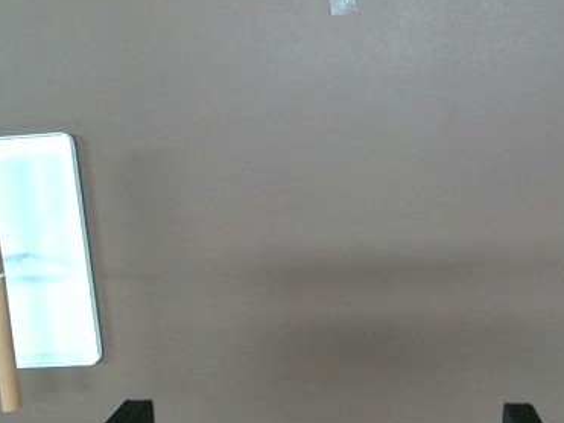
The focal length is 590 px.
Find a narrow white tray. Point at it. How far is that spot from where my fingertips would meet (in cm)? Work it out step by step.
Where the fingertips would meet: pixel (331, 415), depth ≈ 16.4 cm
Narrow white tray: pixel (37, 192), depth ≈ 59.4 cm
Ahead = object depth - fingertip depth = 59.4 - 16.4 = 43.0 cm
Right of the fingertips ≈ -32.5 cm
Down from the fingertips ≈ -6.2 cm
Total distance = √(ahead² + right² + down²) = √(43.0² + (-32.5)² + (-6.2)²) = 54.3 cm
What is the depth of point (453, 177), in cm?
57.1
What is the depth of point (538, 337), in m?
0.59
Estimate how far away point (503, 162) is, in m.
0.57
